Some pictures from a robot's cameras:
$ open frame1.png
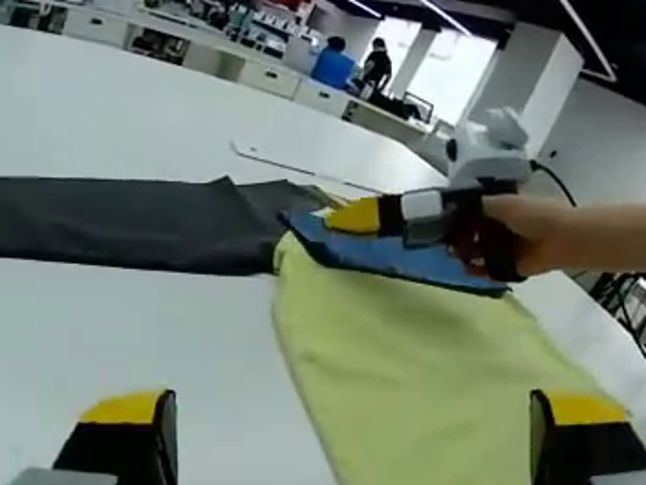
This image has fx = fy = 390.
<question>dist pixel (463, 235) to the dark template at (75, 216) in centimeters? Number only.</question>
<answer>31</answer>
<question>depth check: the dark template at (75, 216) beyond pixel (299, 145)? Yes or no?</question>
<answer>No.</answer>
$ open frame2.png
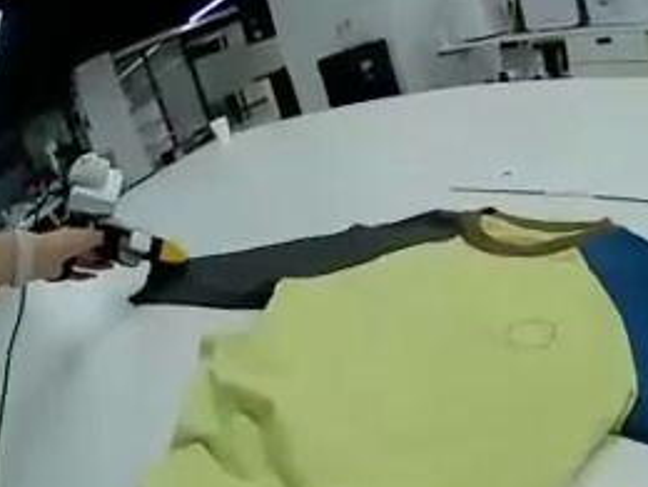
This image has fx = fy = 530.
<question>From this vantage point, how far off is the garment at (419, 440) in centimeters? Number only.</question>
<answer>24</answer>
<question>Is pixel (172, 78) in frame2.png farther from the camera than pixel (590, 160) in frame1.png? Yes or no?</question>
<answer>Yes.</answer>
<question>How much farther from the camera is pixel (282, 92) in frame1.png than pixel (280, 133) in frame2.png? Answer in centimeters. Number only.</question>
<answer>83</answer>
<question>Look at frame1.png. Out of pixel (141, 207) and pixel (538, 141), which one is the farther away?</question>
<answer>pixel (538, 141)</answer>
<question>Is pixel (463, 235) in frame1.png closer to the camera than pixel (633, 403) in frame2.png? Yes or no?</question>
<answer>No.</answer>
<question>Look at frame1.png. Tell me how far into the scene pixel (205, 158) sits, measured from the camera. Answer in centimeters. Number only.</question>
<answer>44</answer>
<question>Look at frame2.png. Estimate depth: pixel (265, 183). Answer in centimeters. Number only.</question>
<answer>94</answer>
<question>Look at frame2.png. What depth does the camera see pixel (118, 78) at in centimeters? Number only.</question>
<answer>576</answer>
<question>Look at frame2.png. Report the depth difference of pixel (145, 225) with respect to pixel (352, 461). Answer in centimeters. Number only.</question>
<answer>83</answer>
